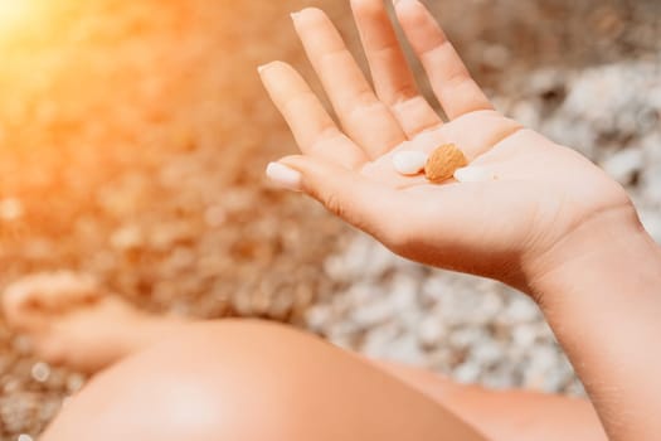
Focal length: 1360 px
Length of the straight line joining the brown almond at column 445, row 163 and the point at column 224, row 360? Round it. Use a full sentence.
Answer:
The segment joining the brown almond at column 445, row 163 and the point at column 224, row 360 has a length of 0.15 metres.
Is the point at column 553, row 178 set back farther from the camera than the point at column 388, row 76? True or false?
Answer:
false
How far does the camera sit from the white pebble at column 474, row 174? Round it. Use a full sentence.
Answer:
The white pebble at column 474, row 174 has a depth from the camera of 0.60 metres.
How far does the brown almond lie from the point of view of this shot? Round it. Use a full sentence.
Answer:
The brown almond has a depth from the camera of 0.61 metres.
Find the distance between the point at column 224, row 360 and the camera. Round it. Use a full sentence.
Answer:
The distance from the camera to the point at column 224, row 360 is 0.66 metres.
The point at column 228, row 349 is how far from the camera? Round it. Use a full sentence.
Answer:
Looking through the camera, the point at column 228, row 349 is about 0.67 metres away.
